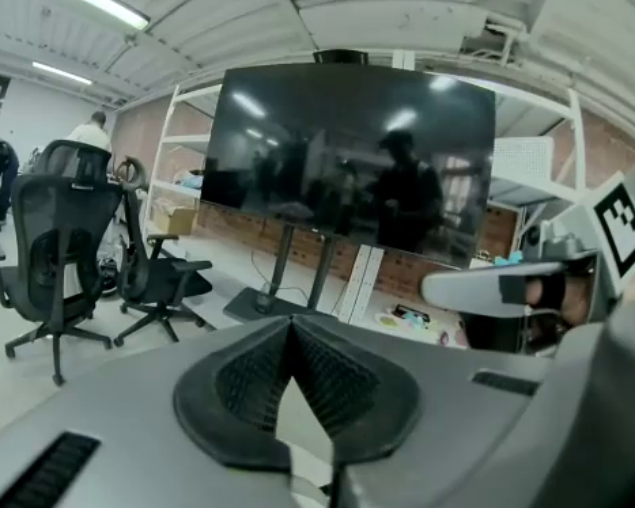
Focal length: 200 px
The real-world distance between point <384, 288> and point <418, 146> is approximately 113.0 cm.
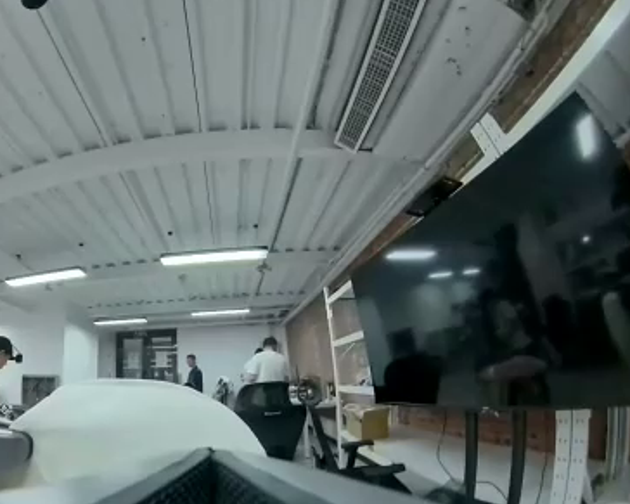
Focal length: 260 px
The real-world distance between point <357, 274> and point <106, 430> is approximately 137.3 cm.
